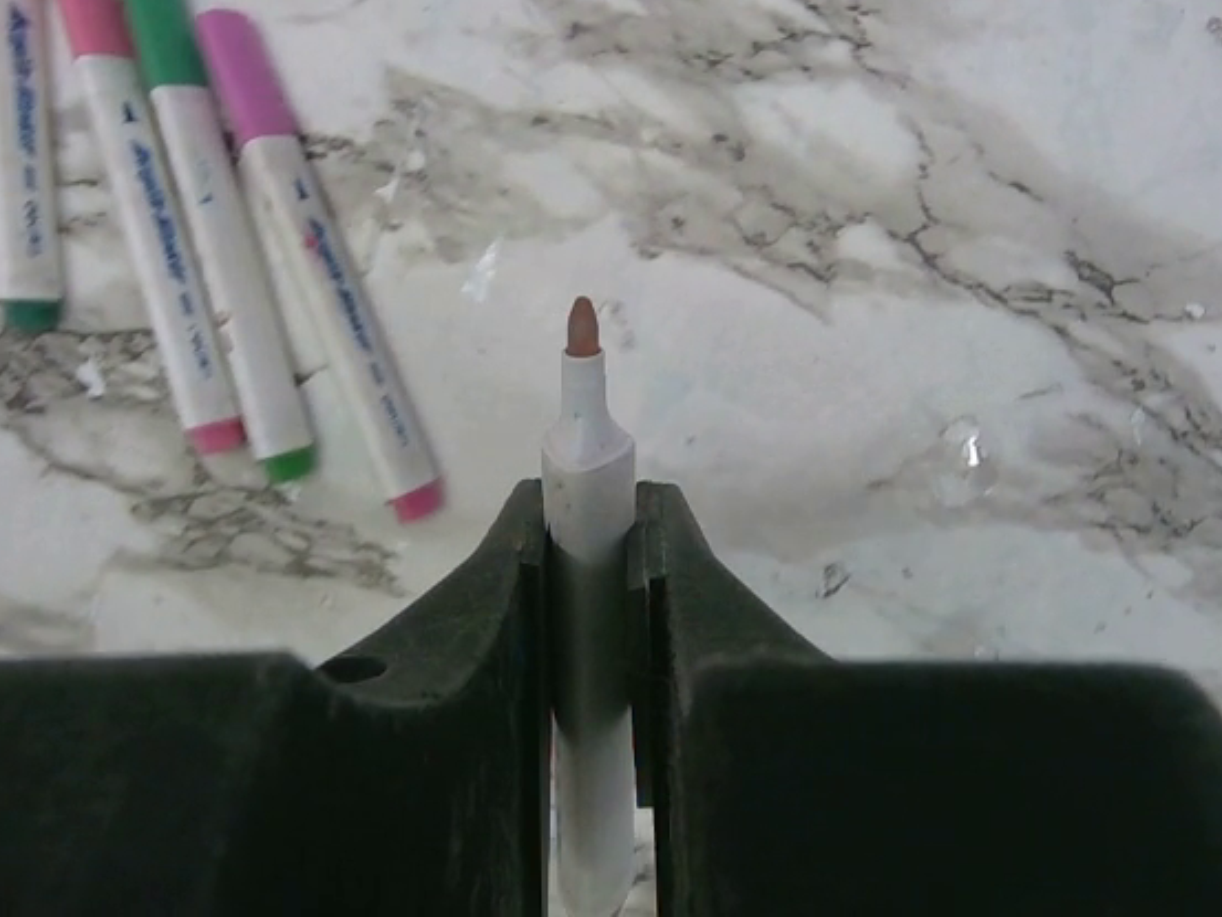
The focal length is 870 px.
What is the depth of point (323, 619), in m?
0.212
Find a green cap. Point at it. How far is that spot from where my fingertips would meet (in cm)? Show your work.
Where the fingertips would meet: at (600, 497), depth ≈ 14.9 cm
Green cap: at (162, 23), depth ≈ 19.3 cm
Forward = object depth - fingertip depth = 19.3 - 14.9 = 4.4 cm
Right of the fingertips ≈ -10.1 cm
Down from the fingertips ≈ -10.1 cm
Straight-line distance = √(forward² + right² + down²) = √(4.4² + (-10.1)² + (-10.1)²) = 14.9 cm
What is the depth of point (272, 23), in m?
0.201
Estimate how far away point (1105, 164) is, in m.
0.197
